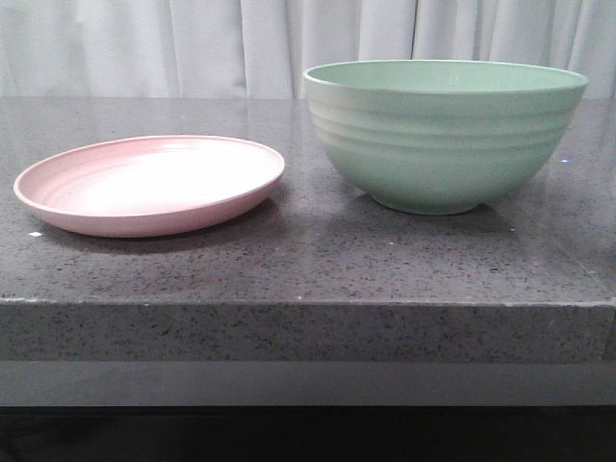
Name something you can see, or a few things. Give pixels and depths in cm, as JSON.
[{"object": "pink plate", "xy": [88, 191], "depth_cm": 39.4}, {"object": "white curtain", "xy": [49, 48], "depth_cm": 80.4}]
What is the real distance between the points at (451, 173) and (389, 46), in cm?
57.5
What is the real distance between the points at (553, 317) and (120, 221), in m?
0.250
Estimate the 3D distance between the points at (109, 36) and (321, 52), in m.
0.362
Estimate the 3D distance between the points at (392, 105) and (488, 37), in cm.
66.3
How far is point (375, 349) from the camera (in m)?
0.261
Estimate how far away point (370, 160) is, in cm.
30.7
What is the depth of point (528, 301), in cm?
25.0
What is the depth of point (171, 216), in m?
0.287
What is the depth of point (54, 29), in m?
0.794
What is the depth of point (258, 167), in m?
0.425
